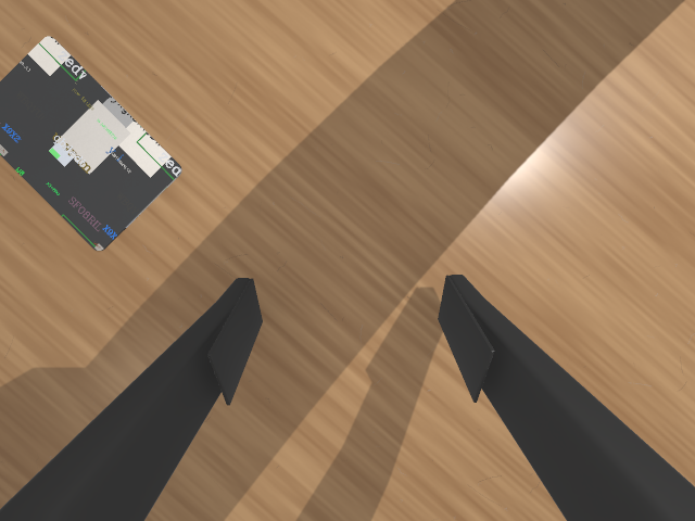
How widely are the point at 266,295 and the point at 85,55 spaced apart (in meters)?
0.136

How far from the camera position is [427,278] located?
12.4cm

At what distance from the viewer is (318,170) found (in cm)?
12.4

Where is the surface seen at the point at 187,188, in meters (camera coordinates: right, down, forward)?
(-0.073, -0.033, 0.123)

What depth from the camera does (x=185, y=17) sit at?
123 mm

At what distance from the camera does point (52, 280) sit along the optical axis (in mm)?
123

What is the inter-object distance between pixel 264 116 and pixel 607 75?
0.157m

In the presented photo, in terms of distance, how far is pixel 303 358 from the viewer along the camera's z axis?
0.124 metres

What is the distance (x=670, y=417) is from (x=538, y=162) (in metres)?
0.131

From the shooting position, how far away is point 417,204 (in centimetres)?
12.4

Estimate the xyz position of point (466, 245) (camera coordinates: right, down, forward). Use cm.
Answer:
(5.4, -0.7, 12.4)

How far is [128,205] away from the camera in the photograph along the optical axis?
12.3 centimetres

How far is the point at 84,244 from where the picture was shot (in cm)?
12.3
